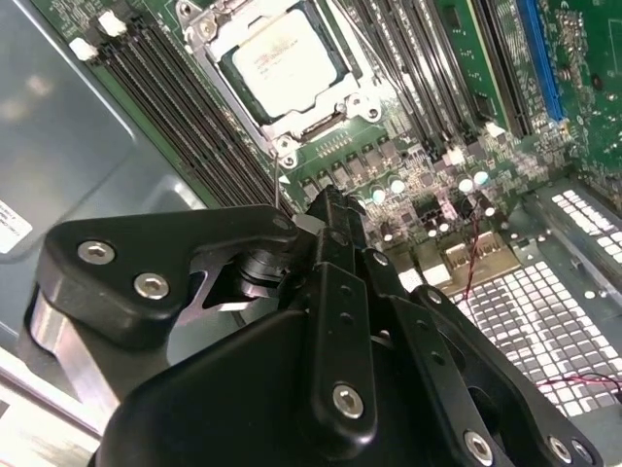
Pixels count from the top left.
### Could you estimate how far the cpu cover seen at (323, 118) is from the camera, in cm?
21.1 centimeters

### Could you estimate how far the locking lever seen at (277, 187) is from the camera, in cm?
23.7 centimeters

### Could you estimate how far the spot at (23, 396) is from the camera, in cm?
11.3 centimeters

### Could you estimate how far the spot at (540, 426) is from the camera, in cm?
7.9 centimeters

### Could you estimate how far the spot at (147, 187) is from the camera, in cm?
20.9 centimeters

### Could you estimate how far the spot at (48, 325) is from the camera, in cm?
7.0 centimeters

